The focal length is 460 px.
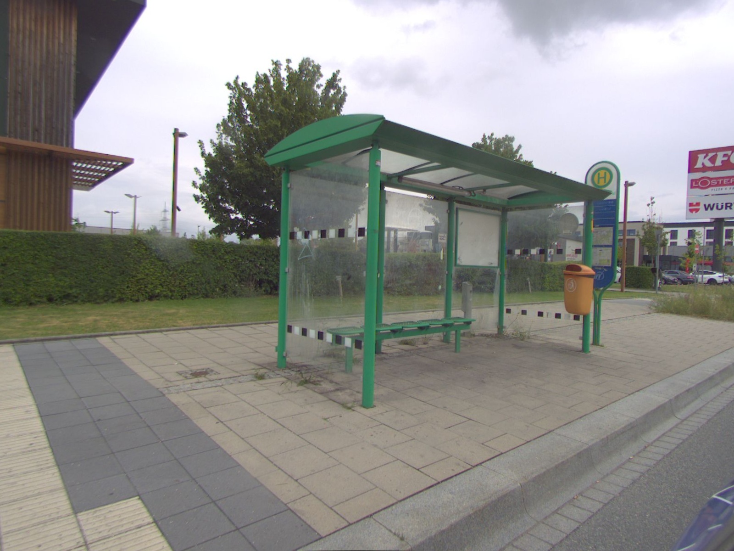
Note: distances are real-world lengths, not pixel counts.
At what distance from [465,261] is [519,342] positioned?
1513mm

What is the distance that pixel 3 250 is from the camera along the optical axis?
8373 millimetres

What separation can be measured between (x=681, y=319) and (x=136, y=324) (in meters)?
12.1

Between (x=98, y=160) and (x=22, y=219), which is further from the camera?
(x=98, y=160)

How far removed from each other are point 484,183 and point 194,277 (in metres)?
7.04

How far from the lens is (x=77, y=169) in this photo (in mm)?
16060

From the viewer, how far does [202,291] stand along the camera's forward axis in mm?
11045

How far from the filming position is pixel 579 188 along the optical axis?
6.40 metres

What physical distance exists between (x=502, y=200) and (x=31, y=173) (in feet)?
45.1

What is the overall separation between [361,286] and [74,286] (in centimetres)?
776

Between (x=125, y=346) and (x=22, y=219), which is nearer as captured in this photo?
(x=125, y=346)

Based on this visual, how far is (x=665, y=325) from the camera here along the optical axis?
10.2 metres

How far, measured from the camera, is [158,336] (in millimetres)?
6442

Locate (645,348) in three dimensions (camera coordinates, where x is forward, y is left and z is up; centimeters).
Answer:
(737, -446, -112)

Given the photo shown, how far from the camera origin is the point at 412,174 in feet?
21.2

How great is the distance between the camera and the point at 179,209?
17517mm

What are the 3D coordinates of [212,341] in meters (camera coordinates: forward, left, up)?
(6.34, 2.16, -0.89)

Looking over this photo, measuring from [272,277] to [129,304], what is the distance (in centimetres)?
386

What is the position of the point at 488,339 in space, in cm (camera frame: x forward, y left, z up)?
(746, -198, -99)

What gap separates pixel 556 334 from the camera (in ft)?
26.7

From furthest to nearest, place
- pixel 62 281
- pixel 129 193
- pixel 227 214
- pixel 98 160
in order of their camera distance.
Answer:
pixel 129 193, pixel 98 160, pixel 227 214, pixel 62 281

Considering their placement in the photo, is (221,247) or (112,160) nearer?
(221,247)

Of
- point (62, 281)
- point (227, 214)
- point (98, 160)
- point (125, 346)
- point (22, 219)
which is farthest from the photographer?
point (98, 160)
